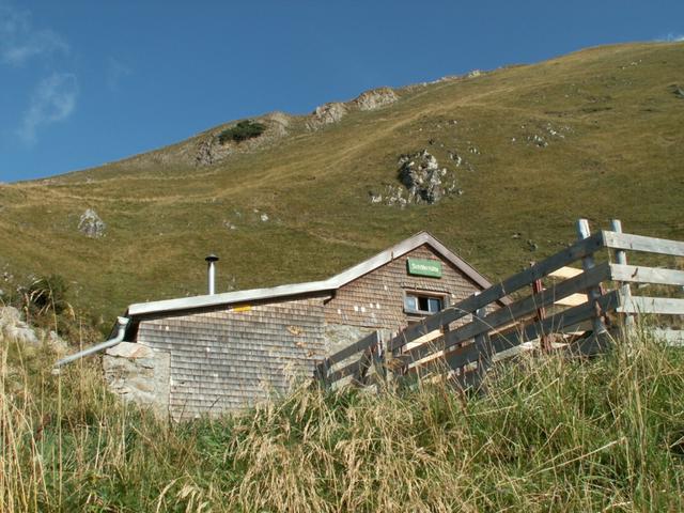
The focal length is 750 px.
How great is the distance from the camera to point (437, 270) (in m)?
21.0

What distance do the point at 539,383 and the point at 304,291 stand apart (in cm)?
1370

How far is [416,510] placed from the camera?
3.94 metres

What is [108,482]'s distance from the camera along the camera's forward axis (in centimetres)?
430

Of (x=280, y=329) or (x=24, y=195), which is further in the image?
(x=24, y=195)

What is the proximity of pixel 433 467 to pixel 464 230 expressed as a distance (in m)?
49.3

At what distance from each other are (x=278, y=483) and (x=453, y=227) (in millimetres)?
50637

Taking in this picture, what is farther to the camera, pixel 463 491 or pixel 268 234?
pixel 268 234

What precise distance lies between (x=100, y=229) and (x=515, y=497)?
2010 inches

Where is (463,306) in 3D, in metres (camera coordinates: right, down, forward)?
(1.35, 0.55, 8.34)

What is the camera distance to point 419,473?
436cm

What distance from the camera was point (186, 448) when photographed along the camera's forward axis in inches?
192

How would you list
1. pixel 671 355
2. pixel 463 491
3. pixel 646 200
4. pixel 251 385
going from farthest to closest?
1. pixel 646 200
2. pixel 251 385
3. pixel 671 355
4. pixel 463 491

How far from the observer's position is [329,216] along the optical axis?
58656 mm

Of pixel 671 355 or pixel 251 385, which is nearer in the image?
pixel 671 355

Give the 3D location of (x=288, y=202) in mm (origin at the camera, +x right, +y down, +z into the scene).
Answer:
(-4545, -4545, 63031)

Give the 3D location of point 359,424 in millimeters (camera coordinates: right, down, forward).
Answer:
(112, 1074, 4773)

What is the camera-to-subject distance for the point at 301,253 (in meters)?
48.2

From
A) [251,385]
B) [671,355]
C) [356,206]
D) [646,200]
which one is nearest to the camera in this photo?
[671,355]

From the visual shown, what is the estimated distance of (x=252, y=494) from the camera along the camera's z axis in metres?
4.22

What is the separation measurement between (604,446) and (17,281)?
115ft

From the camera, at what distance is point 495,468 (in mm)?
4176

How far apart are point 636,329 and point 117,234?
4957 cm
